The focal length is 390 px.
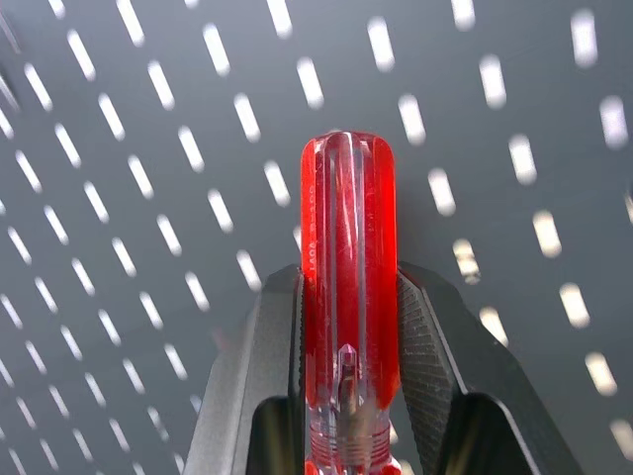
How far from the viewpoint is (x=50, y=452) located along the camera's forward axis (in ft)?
0.561

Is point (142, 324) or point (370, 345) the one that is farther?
point (142, 324)

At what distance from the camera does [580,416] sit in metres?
0.124

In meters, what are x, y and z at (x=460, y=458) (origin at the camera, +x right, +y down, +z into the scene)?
(0.023, 0.035, 0.061)

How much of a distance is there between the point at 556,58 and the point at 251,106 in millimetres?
88

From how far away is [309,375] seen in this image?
0.088 m

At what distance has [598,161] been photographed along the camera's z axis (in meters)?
0.106

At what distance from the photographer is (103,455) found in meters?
0.166

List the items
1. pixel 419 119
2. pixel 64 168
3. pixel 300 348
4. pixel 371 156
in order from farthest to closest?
pixel 64 168, pixel 419 119, pixel 371 156, pixel 300 348

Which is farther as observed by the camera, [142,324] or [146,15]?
[142,324]

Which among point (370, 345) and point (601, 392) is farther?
point (601, 392)

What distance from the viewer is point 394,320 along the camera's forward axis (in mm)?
88

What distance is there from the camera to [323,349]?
8.5 centimetres

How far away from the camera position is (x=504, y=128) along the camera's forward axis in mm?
110

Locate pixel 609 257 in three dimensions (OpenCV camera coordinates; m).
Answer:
(0.085, 0.005, 0.111)

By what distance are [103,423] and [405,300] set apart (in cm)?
14.7

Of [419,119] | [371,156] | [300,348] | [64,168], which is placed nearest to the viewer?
[300,348]

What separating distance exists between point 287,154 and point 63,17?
0.090 metres

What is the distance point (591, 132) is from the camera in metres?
0.105

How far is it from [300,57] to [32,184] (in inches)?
4.38

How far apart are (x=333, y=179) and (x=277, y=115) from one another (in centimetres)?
4.7

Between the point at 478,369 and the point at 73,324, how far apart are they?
0.507 ft

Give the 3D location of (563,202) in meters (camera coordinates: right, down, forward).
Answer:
(0.071, -0.011, 0.111)
